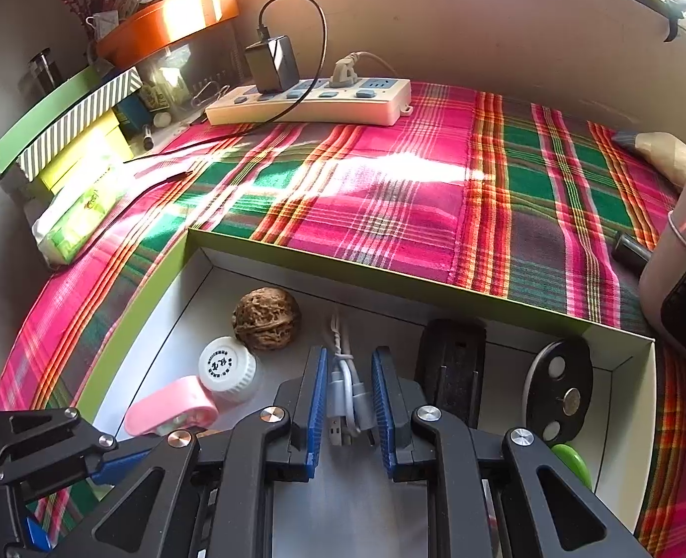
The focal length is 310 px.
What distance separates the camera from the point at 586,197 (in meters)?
0.173

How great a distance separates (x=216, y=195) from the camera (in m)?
0.235

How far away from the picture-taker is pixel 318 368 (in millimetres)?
104

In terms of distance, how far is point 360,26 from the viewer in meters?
0.340

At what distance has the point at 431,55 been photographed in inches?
13.20

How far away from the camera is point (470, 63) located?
318mm

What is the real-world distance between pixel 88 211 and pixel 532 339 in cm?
39.1

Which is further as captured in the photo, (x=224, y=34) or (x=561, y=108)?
(x=224, y=34)

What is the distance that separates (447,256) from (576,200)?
12.5 centimetres

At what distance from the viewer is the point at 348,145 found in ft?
0.807

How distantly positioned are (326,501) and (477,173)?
0.730 ft

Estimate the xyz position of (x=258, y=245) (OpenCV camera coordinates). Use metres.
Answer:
(-0.040, -0.016, 0.139)

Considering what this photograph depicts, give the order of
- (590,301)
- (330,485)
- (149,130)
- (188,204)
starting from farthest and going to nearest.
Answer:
(149,130)
(188,204)
(590,301)
(330,485)

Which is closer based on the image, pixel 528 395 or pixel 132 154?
pixel 528 395

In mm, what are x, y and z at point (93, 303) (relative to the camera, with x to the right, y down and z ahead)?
(-207, 21, 192)

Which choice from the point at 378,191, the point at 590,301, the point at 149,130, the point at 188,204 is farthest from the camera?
the point at 149,130

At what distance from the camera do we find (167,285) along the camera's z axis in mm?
151

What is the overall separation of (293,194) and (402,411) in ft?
0.570

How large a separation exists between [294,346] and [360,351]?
3.2 centimetres

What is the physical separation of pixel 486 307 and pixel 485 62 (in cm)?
38.9

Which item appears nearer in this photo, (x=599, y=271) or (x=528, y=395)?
(x=528, y=395)

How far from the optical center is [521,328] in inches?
4.21

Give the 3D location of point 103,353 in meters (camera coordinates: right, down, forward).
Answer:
(-0.121, 0.037, 0.116)
